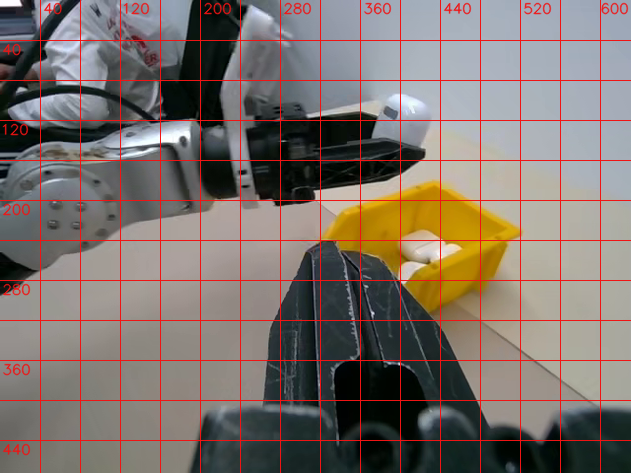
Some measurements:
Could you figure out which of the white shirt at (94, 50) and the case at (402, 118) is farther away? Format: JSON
{"value": "white shirt"}

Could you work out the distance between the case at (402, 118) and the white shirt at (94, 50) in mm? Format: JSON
{"value_mm": 1107}

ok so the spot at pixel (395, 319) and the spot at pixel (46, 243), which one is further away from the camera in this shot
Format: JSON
{"value": "spot at pixel (46, 243)"}

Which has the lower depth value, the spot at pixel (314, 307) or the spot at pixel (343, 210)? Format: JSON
{"value": "spot at pixel (314, 307)"}

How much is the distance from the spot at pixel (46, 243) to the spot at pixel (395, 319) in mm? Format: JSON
{"value_mm": 224}

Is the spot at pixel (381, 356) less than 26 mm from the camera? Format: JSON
{"value": false}

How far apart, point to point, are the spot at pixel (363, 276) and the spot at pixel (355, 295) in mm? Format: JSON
{"value_mm": 6}

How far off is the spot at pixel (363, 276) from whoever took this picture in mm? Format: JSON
{"value_mm": 76}

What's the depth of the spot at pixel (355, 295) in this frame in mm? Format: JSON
{"value_mm": 71}

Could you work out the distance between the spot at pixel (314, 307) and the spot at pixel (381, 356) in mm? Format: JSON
{"value_mm": 14}

